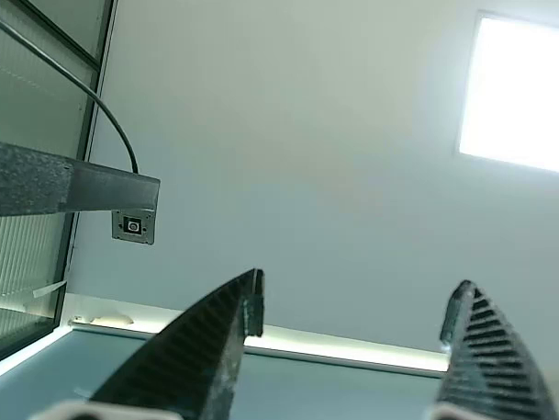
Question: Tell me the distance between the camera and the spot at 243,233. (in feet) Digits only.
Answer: 7.4

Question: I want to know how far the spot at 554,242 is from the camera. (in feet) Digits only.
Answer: 7.7

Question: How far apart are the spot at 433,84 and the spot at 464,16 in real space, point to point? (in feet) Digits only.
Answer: 1.4

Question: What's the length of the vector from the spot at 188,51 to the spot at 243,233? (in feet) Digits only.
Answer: 3.4

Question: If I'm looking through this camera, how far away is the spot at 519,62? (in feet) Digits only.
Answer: 7.8

